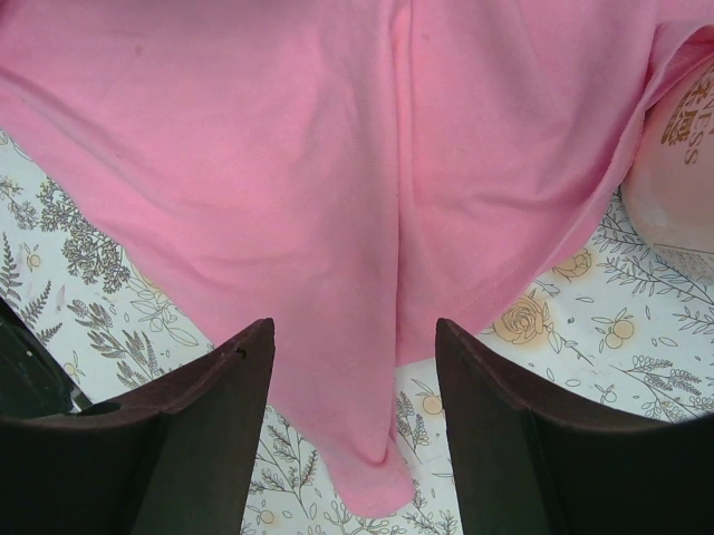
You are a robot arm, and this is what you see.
Would shoving the pale labelled container at column 667, row 188 rightward bring it closer to the middle of the picture?
No.

Which way, right or left, is the correct direction to pan the camera to centre the pale labelled container at column 667, row 188?
Right.

